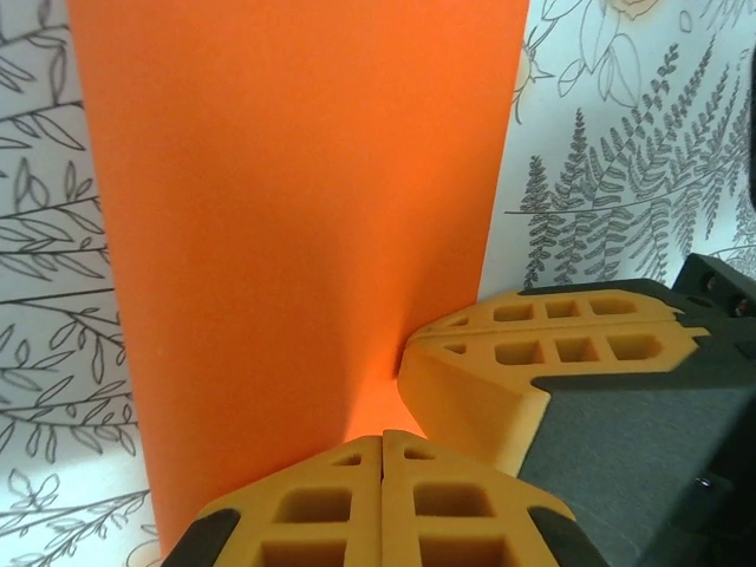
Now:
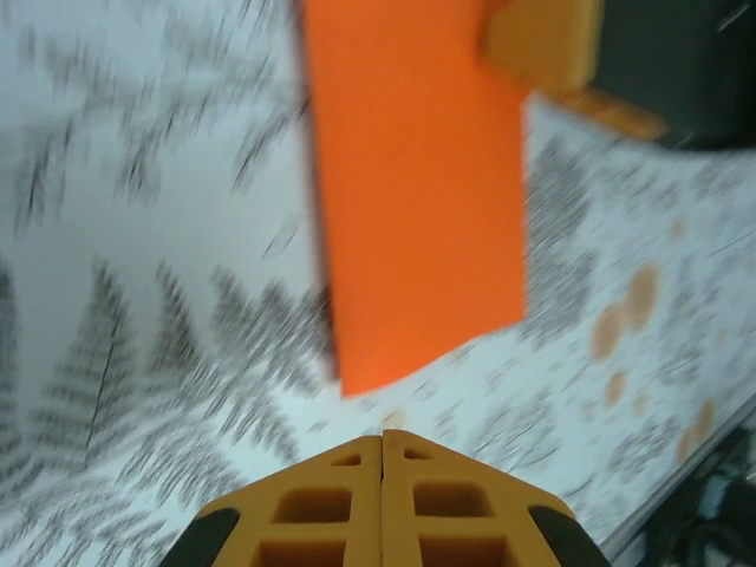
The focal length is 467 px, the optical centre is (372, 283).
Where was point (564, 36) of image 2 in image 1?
[488, 446]
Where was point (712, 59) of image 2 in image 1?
[672, 525]
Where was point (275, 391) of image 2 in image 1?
out of view
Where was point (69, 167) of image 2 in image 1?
out of view
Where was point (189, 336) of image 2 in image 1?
out of view
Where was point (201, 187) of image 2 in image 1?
out of view
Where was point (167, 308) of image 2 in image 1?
out of view
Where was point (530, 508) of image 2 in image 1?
on the gripper
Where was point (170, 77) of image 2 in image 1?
out of view
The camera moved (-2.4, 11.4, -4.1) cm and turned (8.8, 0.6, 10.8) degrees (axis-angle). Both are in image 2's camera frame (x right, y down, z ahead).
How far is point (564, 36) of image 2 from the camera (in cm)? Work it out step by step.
In image 1: (488, 446)
Lens distortion: small
Without the rotation = (488, 446) rotated by (-8.8, -0.6, -10.8) degrees = (527, 504)
Shift in y = 504 − 36 = 468 px
Pixels from centre = 504 − 283 = 221 px
Depth = (focal length × move down − pixels from centre × move ahead) / shift = (467 × 11.4 − 221 × (-4.1)) / 468 = (5323.8 − (-906.1)) / 468 = 6229.9 / 468 = 13.3 cm
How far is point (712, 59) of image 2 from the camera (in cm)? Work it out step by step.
In image 1: (672, 525)
Lens distortion: small
Without the rotation = (672, 525) rotated by (-8.8, -0.6, -10.8) degrees = (741, 554)
Shift in y = 554 − 59 = 495 px
Pixels from centre = 554 − 283 = 271 px
Depth = (focal length × move down − pixels from centre × move ahead) / shift = (467 × 11.4 − 271 × (-4.1)) / 495 = (5323.8 − (-1111.1)) / 495 = 6434.9 / 495 = 13.0 cm
